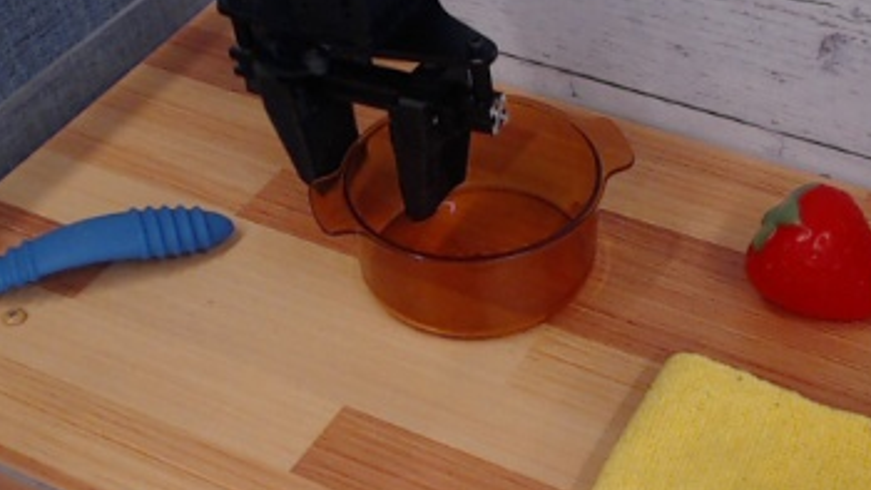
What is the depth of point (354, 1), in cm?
45.7
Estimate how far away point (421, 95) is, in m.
0.472
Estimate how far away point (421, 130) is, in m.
0.477
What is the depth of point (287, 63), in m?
0.496
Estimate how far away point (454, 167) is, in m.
0.514
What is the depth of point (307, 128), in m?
0.508
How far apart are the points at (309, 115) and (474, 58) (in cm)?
7.7
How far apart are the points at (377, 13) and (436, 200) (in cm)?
6.6
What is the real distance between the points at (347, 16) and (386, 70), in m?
0.031
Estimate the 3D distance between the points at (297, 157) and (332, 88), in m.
0.032
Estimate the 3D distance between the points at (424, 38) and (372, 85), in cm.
2.9
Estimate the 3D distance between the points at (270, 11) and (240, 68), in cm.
3.1
